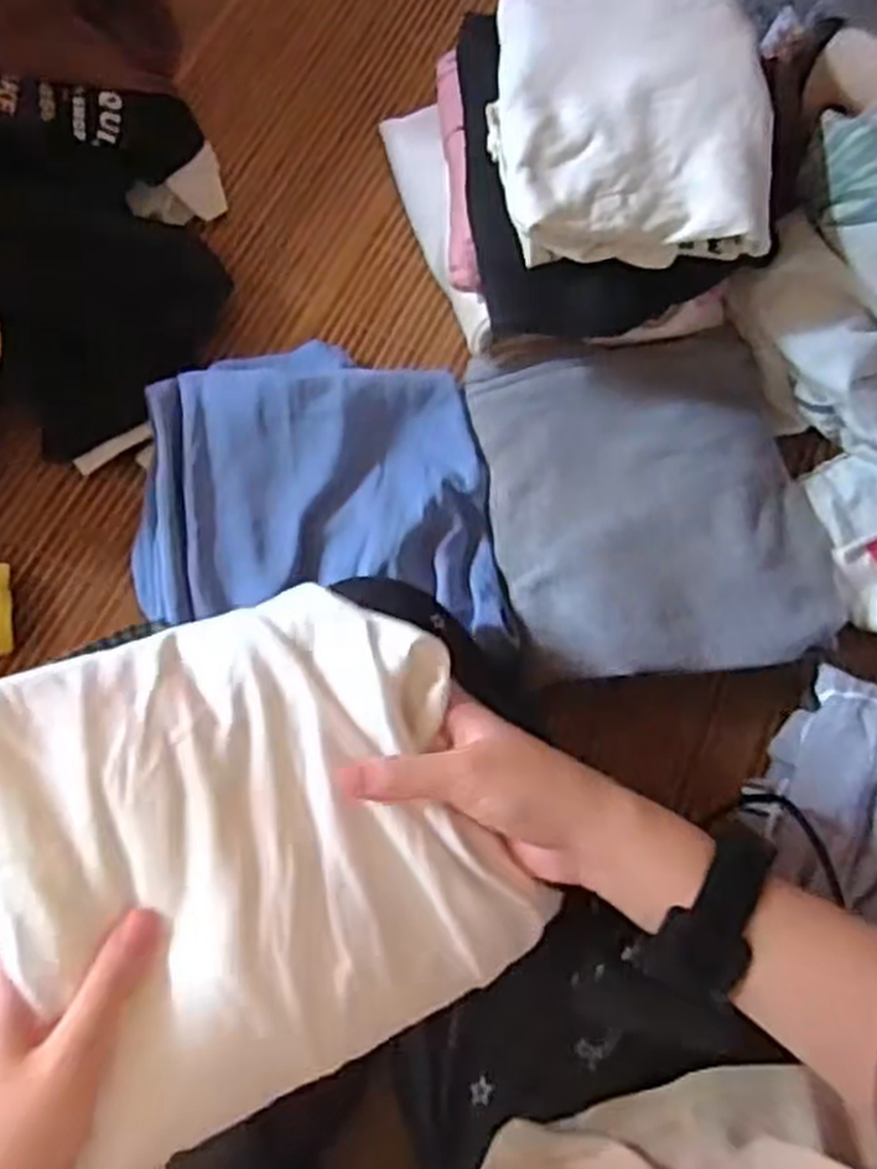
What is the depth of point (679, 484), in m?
0.652
